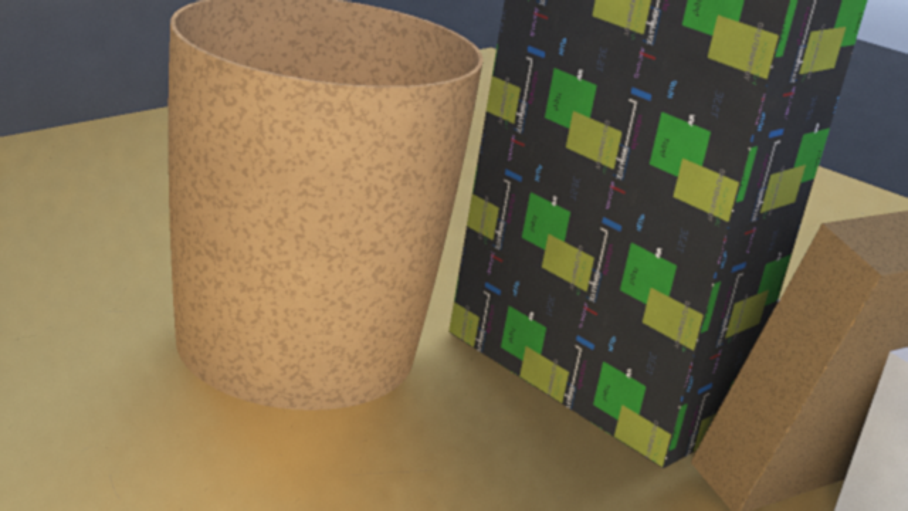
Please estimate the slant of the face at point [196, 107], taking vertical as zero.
2°.
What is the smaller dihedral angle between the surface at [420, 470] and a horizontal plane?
0°.
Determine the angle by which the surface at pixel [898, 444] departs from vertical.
0°.
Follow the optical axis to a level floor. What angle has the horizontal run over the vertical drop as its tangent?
65°.
